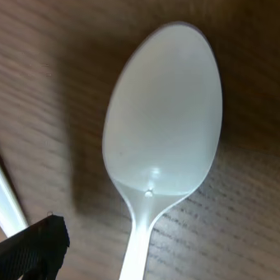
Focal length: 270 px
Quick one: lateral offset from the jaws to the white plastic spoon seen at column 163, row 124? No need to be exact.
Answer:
left: 4 mm
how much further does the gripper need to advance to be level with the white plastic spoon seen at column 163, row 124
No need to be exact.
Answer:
11 mm
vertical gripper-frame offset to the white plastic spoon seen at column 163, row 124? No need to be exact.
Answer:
up: 37 mm
